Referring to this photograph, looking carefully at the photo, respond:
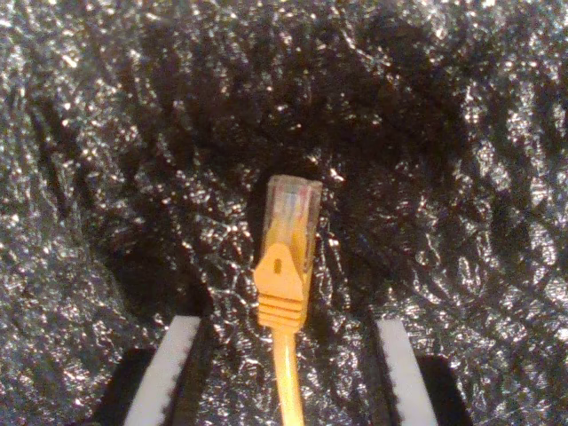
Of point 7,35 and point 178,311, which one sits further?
point 178,311

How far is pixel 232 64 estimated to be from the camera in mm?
115

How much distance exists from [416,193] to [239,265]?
0.157ft

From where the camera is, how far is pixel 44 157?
120 millimetres

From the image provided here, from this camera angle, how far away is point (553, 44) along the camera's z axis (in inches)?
4.66

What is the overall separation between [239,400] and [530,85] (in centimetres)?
11.6

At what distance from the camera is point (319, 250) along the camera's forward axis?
139 millimetres

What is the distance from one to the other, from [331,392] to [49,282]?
0.282 feet

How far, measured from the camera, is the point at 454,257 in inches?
5.62

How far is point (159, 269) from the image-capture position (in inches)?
5.35

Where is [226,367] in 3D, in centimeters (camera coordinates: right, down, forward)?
(-1.8, 4.5, 15.5)

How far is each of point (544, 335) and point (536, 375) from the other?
0.017 meters

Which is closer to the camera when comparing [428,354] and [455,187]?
[455,187]

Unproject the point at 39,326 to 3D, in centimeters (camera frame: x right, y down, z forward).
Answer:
(-6.5, 3.0, 14.1)

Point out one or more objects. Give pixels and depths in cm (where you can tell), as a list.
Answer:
- black bubble-wrap mat [461,159]: 12.9 cm
- cable [284,276]

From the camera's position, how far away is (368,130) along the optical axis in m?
0.124

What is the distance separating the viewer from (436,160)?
12.8cm

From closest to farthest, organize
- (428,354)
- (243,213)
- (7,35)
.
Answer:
1. (7,35)
2. (243,213)
3. (428,354)
